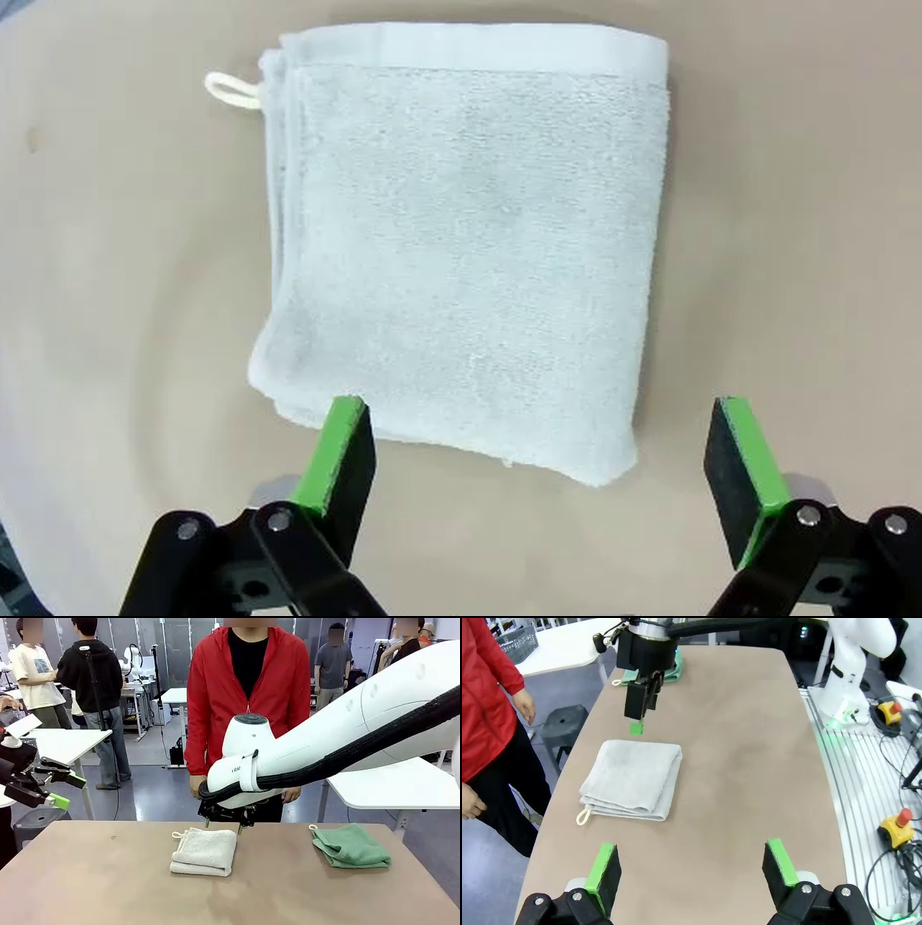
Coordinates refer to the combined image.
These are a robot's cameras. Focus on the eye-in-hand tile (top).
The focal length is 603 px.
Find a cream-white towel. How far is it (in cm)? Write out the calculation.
Pixel: (465, 261)
Edges: (447, 444), (467, 24)
Apparent size = √((467 - 447)² + (444 - 24)²) = 420 px
Actual size ≈ 17.6 cm
Depth = focal length × actual size / apparent size = 603 × 17.6 / 420 = 25.3 cm
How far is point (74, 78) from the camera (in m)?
0.301
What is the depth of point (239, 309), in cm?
29.5
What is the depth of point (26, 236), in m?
0.335
